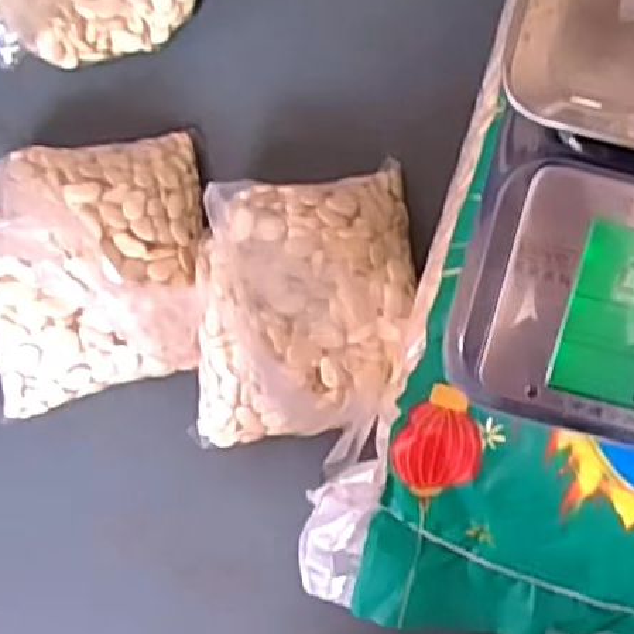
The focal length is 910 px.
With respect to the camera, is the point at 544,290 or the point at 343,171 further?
the point at 343,171

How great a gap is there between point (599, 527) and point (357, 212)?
0.856ft

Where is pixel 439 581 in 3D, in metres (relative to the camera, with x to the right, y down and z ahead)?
(0.076, 0.164, 0.546)

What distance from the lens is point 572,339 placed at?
1.405 ft

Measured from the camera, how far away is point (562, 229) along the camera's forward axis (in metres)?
0.422

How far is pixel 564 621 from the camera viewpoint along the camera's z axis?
54.5cm

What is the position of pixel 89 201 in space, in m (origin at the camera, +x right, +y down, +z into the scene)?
(-0.144, -0.073, 0.619)

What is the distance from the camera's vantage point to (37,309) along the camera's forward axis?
61.7 centimetres

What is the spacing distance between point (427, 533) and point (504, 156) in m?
0.234

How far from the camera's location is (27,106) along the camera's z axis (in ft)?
2.285

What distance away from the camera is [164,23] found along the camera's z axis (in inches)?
26.59

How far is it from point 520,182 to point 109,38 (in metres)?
0.368

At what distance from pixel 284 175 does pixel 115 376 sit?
0.182 metres

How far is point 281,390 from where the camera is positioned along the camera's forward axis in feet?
1.925

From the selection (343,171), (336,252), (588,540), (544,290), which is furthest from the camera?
(343,171)

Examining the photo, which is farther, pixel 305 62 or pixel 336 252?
pixel 305 62

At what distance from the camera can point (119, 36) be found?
676mm

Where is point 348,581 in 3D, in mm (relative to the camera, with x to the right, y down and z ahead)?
(20, 166, 558)

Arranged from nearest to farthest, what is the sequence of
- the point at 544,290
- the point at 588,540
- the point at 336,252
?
the point at 544,290, the point at 588,540, the point at 336,252

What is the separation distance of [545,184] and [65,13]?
0.395 meters

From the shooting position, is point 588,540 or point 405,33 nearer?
point 588,540

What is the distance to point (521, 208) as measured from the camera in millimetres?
426

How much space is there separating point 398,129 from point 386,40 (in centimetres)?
6.8
